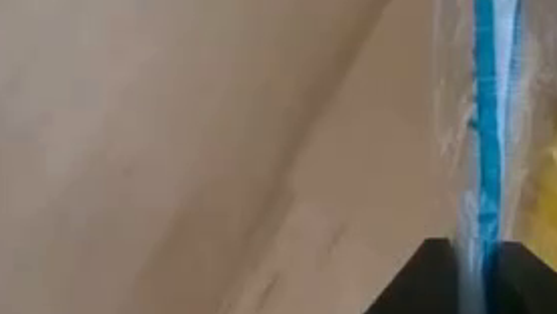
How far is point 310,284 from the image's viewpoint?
0.177m

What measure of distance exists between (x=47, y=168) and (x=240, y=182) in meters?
0.043

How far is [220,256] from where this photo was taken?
0.167 metres

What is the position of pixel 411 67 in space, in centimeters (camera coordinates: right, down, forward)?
(3.9, -2.7, 19.0)

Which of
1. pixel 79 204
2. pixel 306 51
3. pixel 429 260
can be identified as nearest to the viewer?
pixel 429 260

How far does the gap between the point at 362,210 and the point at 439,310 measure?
0.108 meters

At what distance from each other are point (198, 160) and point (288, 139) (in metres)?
0.024

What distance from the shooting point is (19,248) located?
150mm

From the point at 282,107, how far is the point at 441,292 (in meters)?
0.100

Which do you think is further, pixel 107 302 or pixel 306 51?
pixel 306 51

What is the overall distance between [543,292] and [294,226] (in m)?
0.101

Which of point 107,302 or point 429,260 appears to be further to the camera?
point 107,302

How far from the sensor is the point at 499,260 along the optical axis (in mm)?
92

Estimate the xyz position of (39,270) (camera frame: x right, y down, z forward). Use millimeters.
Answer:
(-49, 24, 152)

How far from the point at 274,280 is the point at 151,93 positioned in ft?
0.182

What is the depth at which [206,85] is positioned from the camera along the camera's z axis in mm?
166

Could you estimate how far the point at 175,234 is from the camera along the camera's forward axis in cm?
16.3

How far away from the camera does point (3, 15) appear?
150mm

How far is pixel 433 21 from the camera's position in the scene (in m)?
0.194

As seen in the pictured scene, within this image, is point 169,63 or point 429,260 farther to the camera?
point 169,63

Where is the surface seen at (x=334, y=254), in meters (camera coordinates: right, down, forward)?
(0.016, 0.027, 0.179)

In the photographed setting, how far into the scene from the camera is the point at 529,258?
0.091 meters

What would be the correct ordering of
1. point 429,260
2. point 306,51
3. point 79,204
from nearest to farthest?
point 429,260 < point 79,204 < point 306,51
